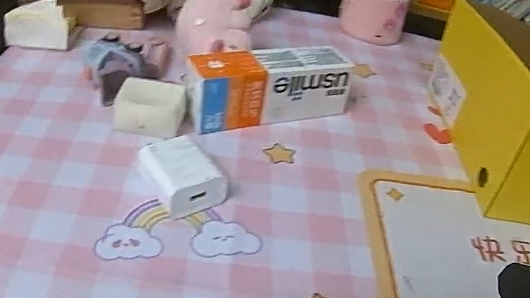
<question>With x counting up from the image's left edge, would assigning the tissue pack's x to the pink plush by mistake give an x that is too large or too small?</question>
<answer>Too small.</answer>
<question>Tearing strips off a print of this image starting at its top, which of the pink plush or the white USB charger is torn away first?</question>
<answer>The pink plush.</answer>
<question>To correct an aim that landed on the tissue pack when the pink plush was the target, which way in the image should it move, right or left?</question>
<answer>Right.</answer>
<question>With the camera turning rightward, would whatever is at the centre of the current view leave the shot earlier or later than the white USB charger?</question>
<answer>Later.</answer>
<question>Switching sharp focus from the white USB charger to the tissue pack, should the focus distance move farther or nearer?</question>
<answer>Farther.</answer>
